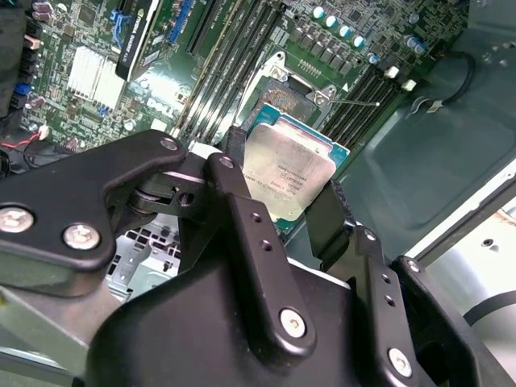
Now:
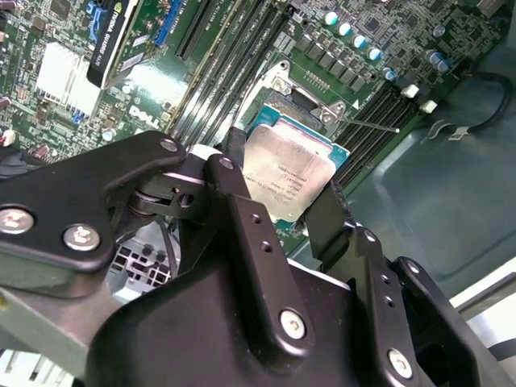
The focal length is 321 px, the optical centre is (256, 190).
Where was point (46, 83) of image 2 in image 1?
[75, 82]
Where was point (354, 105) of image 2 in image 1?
[344, 87]
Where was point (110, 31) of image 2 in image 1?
[134, 33]
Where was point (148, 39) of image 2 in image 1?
[163, 39]
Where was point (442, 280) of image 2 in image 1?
[419, 227]
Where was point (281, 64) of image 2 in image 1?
[278, 54]
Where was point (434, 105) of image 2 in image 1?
[414, 83]
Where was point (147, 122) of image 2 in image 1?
[162, 112]
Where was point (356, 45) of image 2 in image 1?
[342, 34]
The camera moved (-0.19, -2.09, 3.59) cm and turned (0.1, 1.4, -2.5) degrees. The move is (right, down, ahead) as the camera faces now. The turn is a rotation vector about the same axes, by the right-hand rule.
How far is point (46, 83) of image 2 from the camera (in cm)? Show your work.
Same point in image 1: (75, 82)
Lens distortion: small
With the camera's turn undone = (75, 82) rotated by (-0.1, -1.4, 2.5) degrees = (70, 73)
Shift in x = 70 - 46 = 24 px
Pixels from centre = 70 - 256 = -186 px
Depth = (focal length × move right - pixels from centre × move ahead) / shift = (321 × (-0.19) - (-186) × 3.59) / 24 = (-60.99 - (-667.74)) / 24 = 606.75 / 24 = 25.3 cm
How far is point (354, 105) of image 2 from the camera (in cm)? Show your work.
Same point in image 1: (344, 87)
Lens distortion: small
With the camera's turn undone = (344, 87) rotated by (-0.1, -1.4, 2.5) degrees = (340, 92)
Shift in x = 340 - 354 = -14 px
Pixels from centre = 340 - 256 = 84 px
Depth = (focal length × move right - pixels from centre × move ahead) / shift = (321 × (-0.19) - 84 × 3.59) / (-14) = (-60.99 - 301.56) / (-14) = -362.55 / (-14) = 25.9 cm
